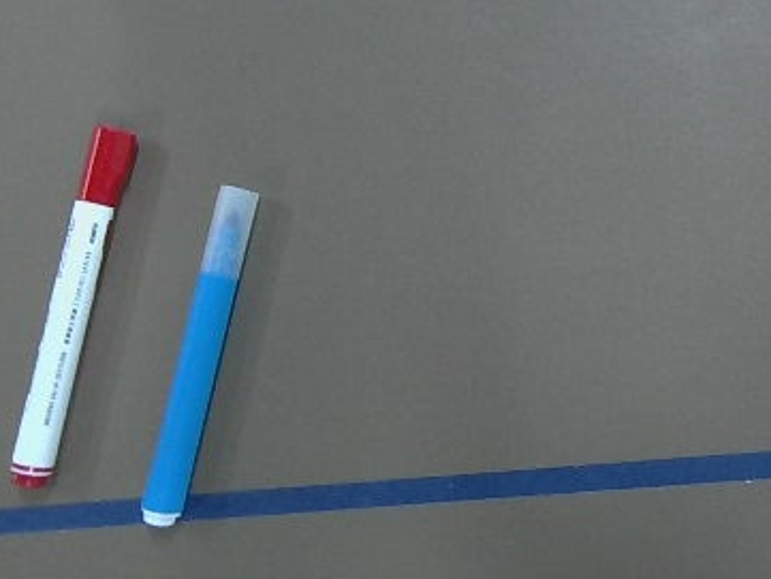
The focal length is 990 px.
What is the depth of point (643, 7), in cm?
38.5
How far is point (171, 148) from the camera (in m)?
0.400
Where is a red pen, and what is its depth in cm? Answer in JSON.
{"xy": [71, 308], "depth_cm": 38.5}
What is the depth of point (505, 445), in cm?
37.7
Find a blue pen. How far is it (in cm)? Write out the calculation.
Pixel: (199, 353)
Edges: (157, 526), (242, 189)
Size in the image = sqrt((242 - 157)**2 + (526 - 189)**2) = 348 px
Actual size ~ 13.3 cm
Depth = focal length * actual size / size in the image = 990 * 13.3 / 348 = 37.8 cm
